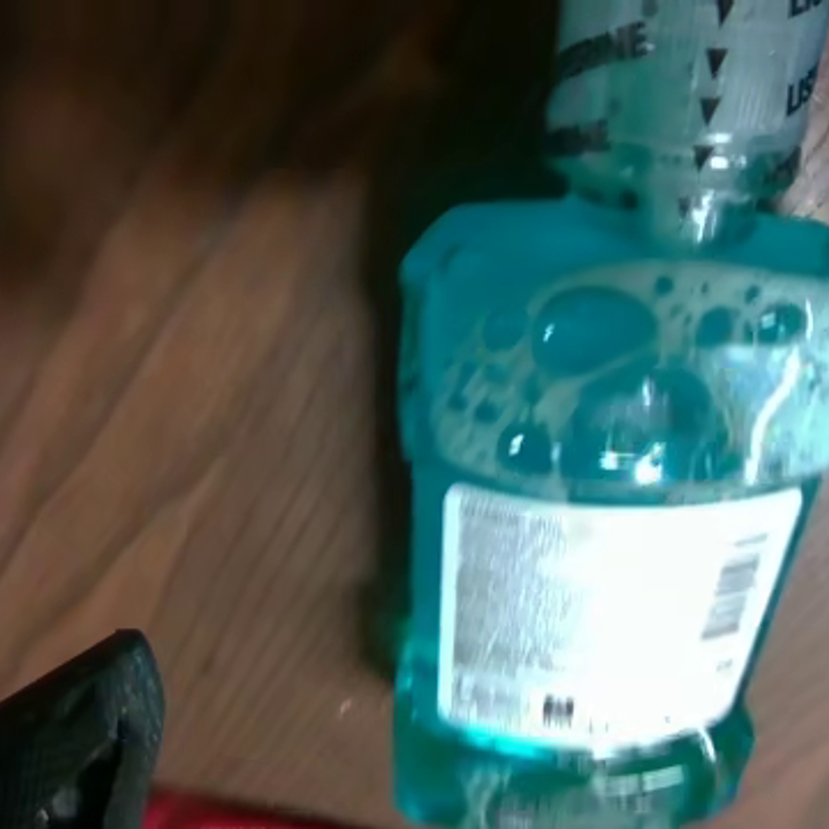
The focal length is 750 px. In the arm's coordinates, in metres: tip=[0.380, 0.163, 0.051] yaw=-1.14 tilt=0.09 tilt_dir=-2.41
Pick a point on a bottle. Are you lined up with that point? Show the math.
Bottle: at (611, 464)
Going straight down, the gripper lands at: (484, 549)
Offset right in the image ≈ 0.018 m
Offset up in the image ≈ 0.017 m
Image right, in the arm's axes = (cos(yaw), sin(yaw)) = (cos(-1.14), sin(-1.14)) = (0.418, -0.909)
Image up, in the arm's axes = (-sin(yaw), cos(yaw)) = (0.909, 0.418)
Move = offset right × image right + offset up × image up = 0.018 × (0.418, -0.909) + 0.017 × (0.909, 0.418) = (0.023, -0.009) m
Target = tip + move = (0.380, 0.163) + (0.023, -0.009) = (0.403, 0.154) m
Distance to move = √(0.023² + (-0.009)²) = 0.025 m
Lined up (within 0.02 m)? 0.025 ≥ 0.02, so no
